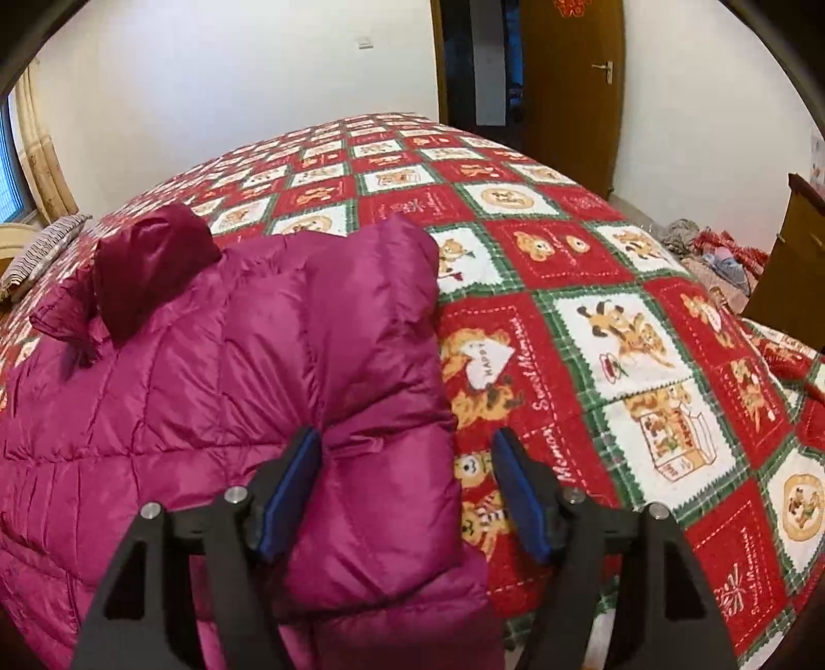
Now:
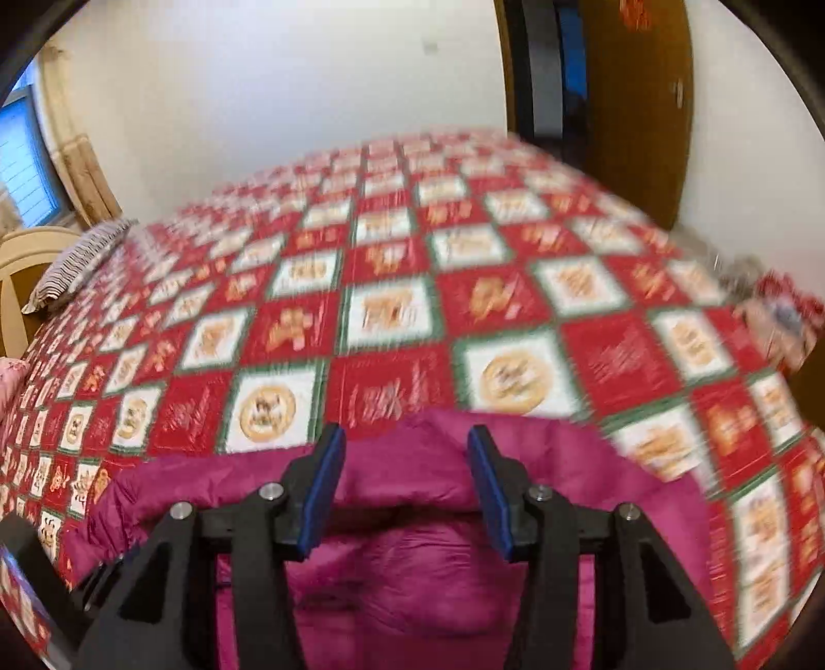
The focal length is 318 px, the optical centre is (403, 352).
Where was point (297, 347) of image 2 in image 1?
hidden
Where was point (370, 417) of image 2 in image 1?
hidden
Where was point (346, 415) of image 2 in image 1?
hidden
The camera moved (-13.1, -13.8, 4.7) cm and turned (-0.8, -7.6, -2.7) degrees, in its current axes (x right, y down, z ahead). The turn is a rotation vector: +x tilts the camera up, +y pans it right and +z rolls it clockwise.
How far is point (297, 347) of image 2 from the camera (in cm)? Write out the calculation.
In image 1: hidden, so can't triangulate
Estimated depth ≈ 27.3 cm
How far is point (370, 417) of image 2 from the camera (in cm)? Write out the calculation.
In image 1: hidden, so can't triangulate
Estimated depth ≈ 22.0 cm
